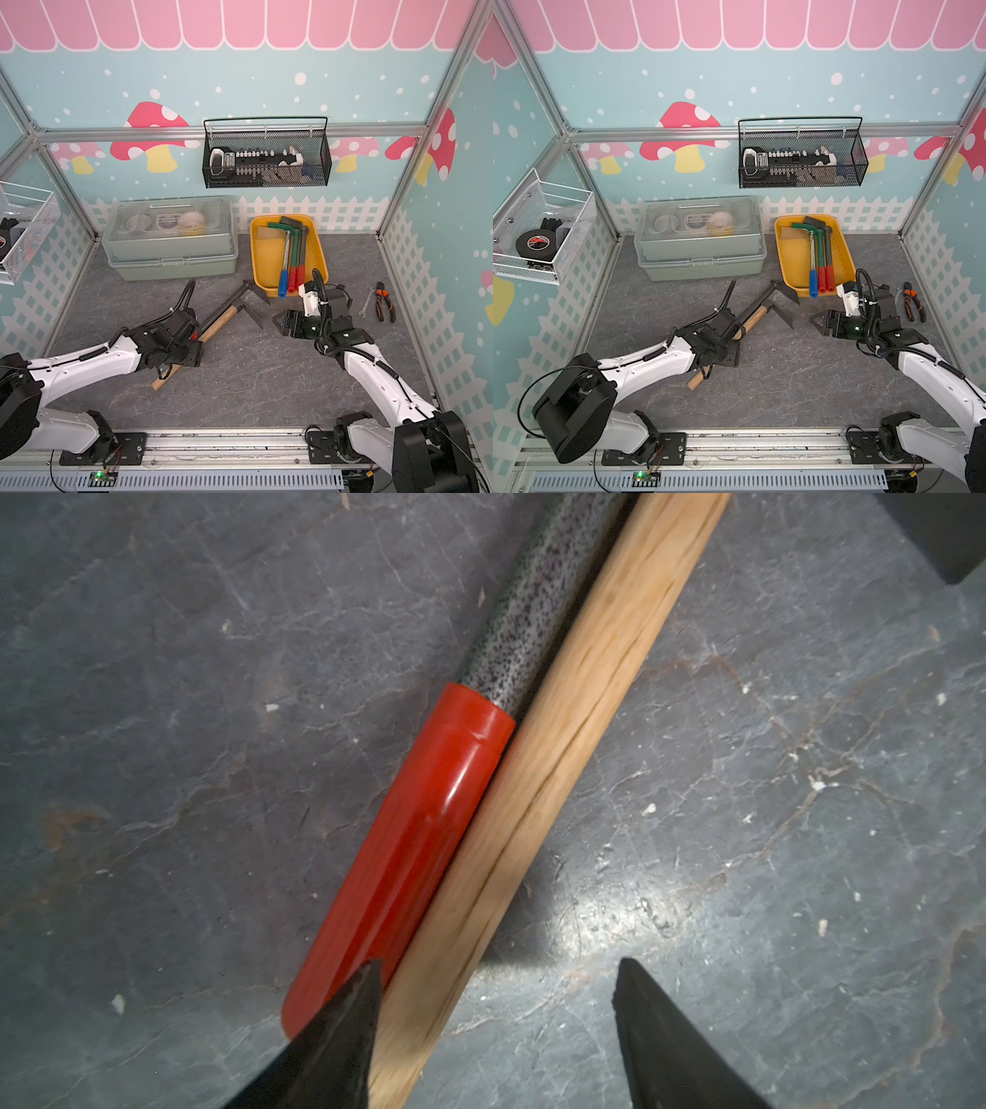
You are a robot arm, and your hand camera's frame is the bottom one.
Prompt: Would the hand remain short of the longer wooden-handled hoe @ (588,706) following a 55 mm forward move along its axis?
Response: nope

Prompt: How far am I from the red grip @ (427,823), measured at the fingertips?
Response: about 47 mm

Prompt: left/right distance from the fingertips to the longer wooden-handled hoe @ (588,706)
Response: right 28 mm

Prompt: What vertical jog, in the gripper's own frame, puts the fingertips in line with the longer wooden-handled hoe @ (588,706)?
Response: up 63 mm

